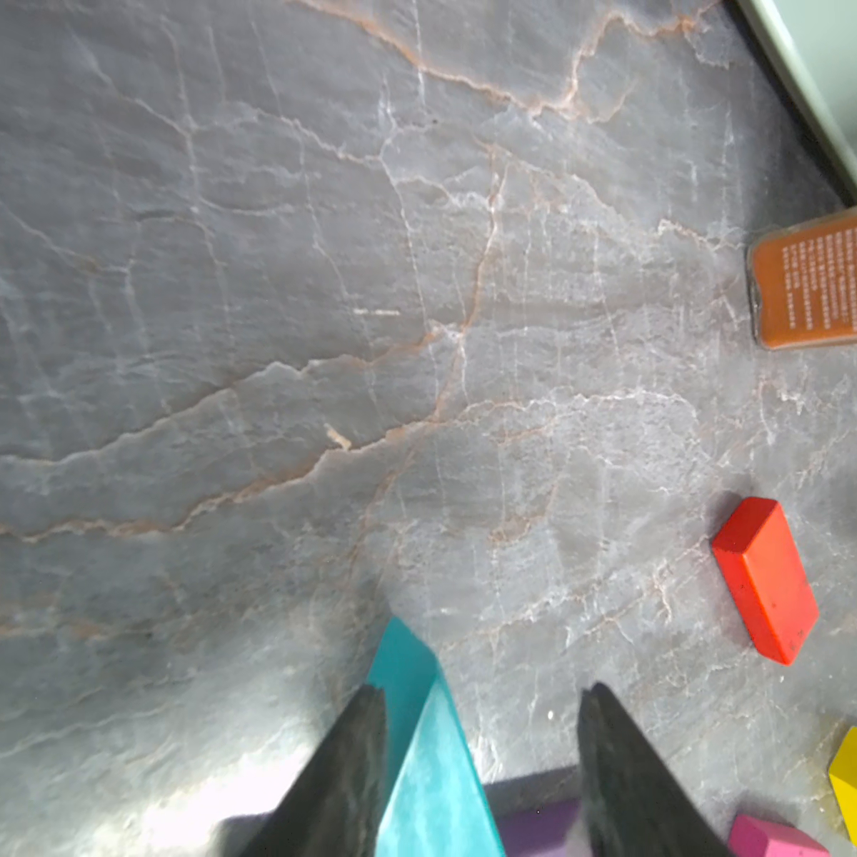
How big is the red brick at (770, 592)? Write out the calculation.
Real size: about 6.5 cm
Opposite edges: (738, 505), (795, 657)
Size in pixels = sqrt((795 - 738)^2 + (657 - 505)^2) = 162 px
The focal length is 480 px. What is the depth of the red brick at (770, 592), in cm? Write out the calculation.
Distance = focal length * real size / size in pixels = 480 * 6.5 / 162 = 19.3 cm
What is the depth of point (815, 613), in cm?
20.6
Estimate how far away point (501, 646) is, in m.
0.143
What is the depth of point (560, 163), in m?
0.144
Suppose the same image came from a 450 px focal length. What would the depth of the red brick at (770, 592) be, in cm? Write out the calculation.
Distance = focal length * real size / size in pixels = 450 * 6.5 / 162 = 18.1 cm
